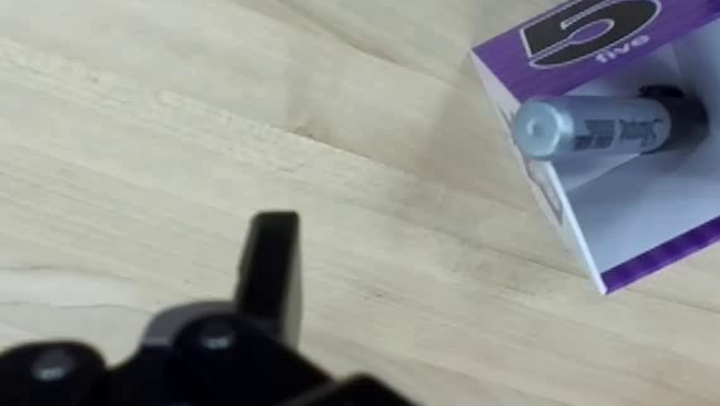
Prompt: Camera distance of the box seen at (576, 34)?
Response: 33.5 centimetres.

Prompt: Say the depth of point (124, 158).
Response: 37.7 centimetres.

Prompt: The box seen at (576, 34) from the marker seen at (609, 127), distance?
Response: 4.9 centimetres.

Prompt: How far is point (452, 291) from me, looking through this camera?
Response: 41.8 centimetres.

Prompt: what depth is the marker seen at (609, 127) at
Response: 30.2 centimetres.

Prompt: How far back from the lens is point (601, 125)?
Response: 29.7 centimetres.

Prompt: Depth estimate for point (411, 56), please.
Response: 37.4 centimetres.

